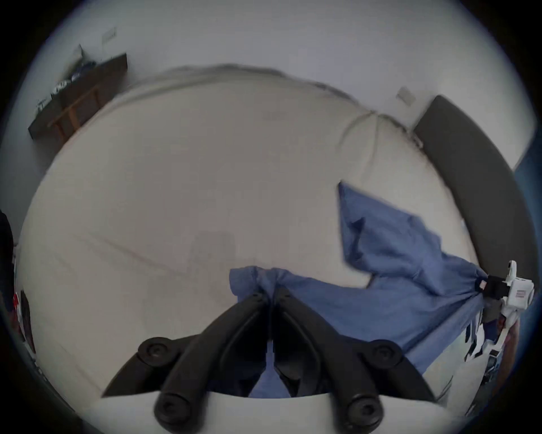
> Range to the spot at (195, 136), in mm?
292 millimetres
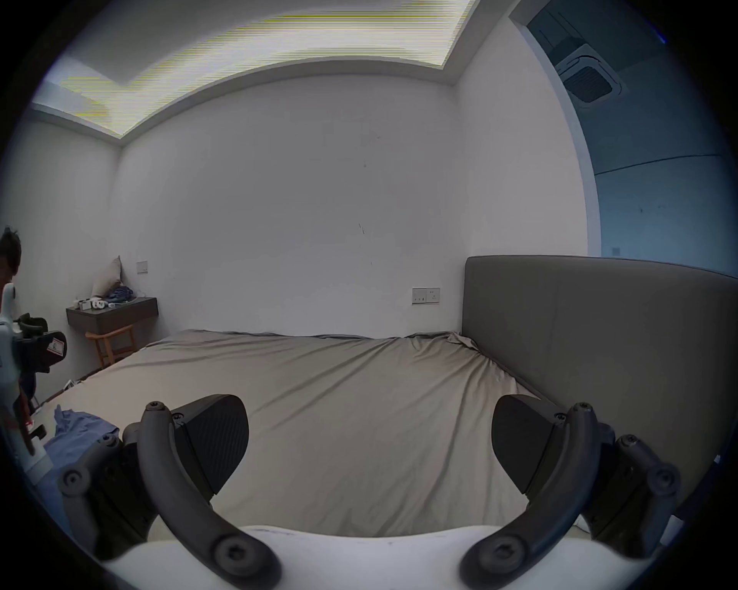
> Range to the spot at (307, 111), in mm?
1064 millimetres
